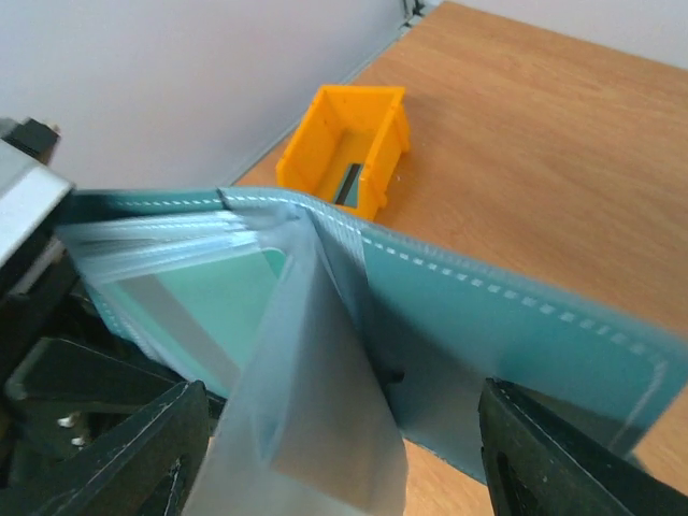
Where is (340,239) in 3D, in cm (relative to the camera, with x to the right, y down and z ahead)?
(0.0, -0.3, 9.2)

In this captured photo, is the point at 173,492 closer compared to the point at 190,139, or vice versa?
the point at 173,492

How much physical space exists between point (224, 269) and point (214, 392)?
67 millimetres

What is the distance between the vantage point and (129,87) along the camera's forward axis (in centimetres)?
53.2

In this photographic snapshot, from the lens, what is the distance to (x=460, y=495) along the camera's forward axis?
1.169ft

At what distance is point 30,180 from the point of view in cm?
9.8

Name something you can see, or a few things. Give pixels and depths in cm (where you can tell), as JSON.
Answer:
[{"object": "pale green panel", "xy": [204, 296], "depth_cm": 11.8}, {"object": "spread holder", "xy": [516, 333], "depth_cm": 8.0}, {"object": "hanging clear plastic sleeve", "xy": [312, 398]}]

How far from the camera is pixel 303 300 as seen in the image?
90 millimetres

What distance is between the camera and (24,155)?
9.9 centimetres

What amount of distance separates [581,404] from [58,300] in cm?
15.2

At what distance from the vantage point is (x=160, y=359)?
0.482 feet

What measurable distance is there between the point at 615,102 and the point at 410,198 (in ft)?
0.866

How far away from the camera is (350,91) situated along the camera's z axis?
535 millimetres

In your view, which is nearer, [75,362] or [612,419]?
[612,419]

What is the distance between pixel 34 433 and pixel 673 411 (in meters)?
0.426

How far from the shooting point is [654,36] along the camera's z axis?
0.486 m

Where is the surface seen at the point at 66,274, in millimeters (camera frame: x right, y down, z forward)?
(-94, 7, 143)

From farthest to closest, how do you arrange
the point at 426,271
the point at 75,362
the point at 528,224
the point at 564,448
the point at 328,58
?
the point at 328,58, the point at 528,224, the point at 75,362, the point at 426,271, the point at 564,448
